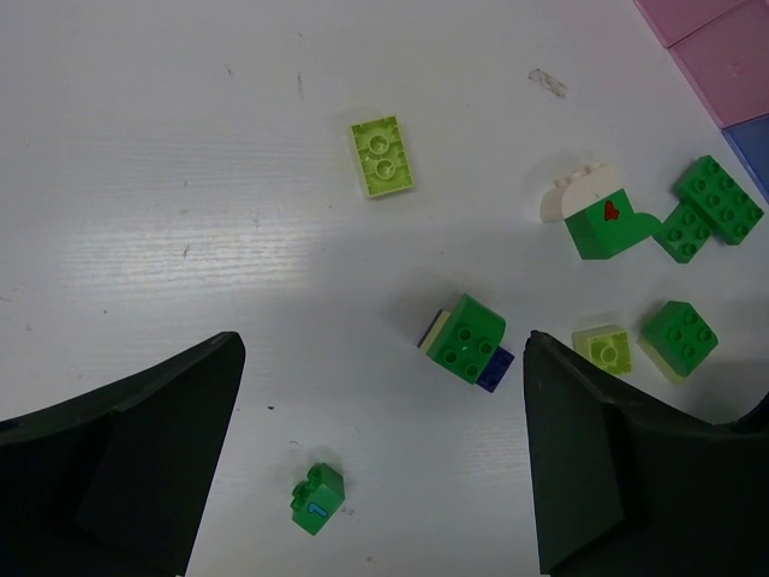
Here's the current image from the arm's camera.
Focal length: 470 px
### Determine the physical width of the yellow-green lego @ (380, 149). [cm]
approx. 3.1 centimeters

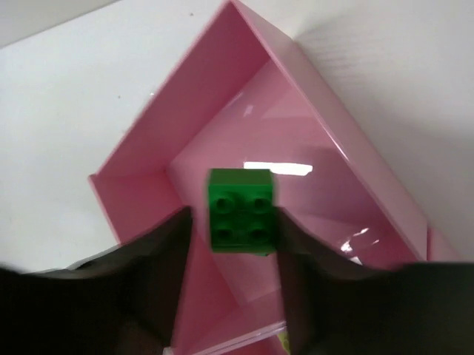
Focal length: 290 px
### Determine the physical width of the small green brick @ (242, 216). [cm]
approx. 2.9 centimeters

